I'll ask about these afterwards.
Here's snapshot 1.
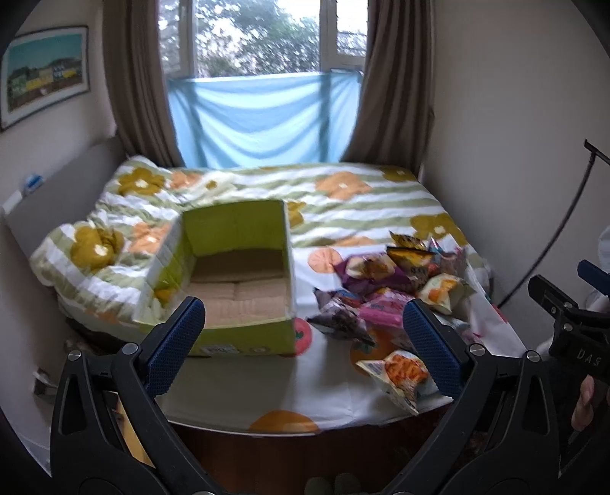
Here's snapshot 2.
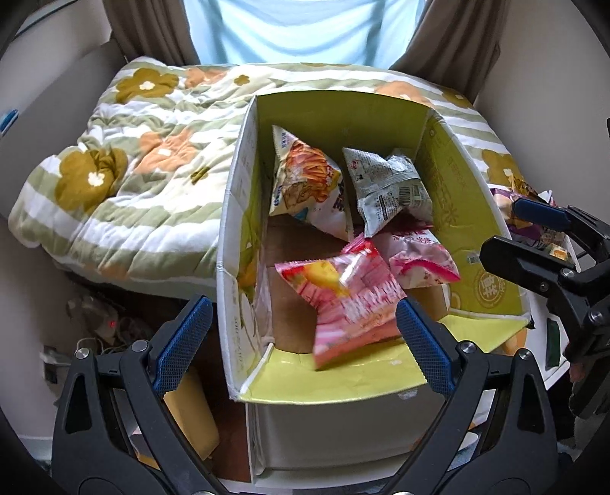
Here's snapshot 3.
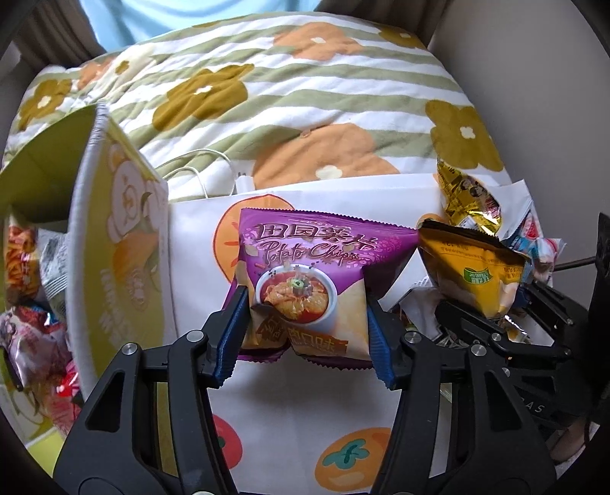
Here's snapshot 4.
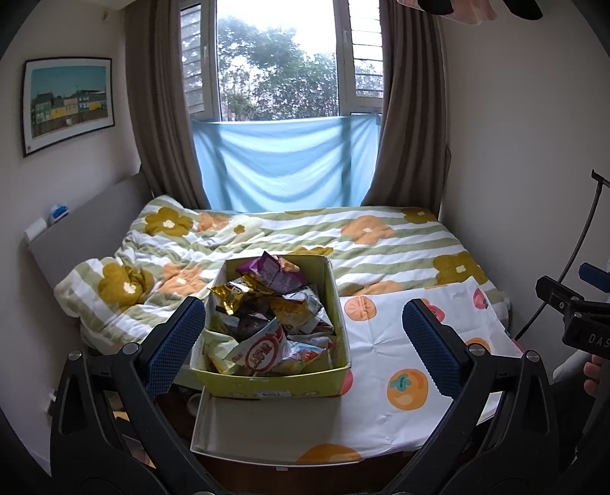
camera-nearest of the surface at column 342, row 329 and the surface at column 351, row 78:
The surface at column 342, row 329.
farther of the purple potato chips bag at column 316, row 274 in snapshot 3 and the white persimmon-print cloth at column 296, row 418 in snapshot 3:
The white persimmon-print cloth.
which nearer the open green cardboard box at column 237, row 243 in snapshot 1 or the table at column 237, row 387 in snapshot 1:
The table.
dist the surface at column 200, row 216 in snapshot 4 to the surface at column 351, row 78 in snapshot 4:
143.8 centimeters.
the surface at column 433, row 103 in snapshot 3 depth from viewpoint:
54.3 centimeters.
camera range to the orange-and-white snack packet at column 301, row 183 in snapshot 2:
24.9 centimeters.
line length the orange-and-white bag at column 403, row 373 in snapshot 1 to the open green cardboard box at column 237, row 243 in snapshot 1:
46.5 centimeters.
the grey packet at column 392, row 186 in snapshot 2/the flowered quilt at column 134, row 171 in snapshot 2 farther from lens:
The flowered quilt.
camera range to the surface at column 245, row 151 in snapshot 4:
161.7 centimeters.
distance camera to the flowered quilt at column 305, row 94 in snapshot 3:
51.3 centimeters.
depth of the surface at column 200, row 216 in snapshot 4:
148.1 centimeters.
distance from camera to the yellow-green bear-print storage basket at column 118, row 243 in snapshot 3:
11.0 centimeters.
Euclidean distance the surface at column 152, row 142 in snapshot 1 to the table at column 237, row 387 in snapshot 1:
167.9 centimeters.
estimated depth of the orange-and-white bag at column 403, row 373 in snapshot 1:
27.0 centimeters.
